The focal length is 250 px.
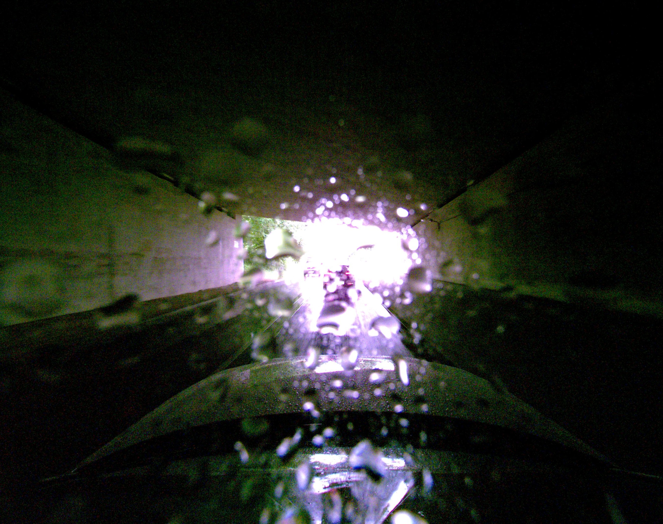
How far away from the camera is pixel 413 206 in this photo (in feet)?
54.8

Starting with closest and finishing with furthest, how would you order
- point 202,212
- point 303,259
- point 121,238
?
point 121,238 < point 202,212 < point 303,259

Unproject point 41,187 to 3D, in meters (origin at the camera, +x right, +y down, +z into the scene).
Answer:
(-7.47, -1.82, 6.28)

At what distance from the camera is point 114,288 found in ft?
27.0

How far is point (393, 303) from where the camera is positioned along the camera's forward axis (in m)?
8.34

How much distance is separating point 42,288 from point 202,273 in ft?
24.1

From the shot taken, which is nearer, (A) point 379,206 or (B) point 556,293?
(B) point 556,293

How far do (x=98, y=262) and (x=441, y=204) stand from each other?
16.9 meters

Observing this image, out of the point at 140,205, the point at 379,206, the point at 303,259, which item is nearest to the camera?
the point at 140,205

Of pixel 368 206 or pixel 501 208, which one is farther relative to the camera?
pixel 368 206

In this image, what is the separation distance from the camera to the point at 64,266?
267 inches

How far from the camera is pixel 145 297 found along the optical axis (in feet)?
31.3

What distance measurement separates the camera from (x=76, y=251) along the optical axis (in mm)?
7079

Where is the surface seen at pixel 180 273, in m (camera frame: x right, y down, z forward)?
(-7.33, 0.62, 11.71)

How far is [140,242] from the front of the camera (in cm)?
935

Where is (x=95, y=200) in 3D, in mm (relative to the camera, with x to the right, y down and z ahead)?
(-7459, -1838, 7699)

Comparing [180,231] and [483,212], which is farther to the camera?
[180,231]

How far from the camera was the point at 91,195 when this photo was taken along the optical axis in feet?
24.8

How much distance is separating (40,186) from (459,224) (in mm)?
15690

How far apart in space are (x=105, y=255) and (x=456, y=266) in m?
15.2

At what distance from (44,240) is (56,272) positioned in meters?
0.87

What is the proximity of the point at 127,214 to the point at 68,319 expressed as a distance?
3.98 metres

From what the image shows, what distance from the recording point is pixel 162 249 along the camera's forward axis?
10579 mm
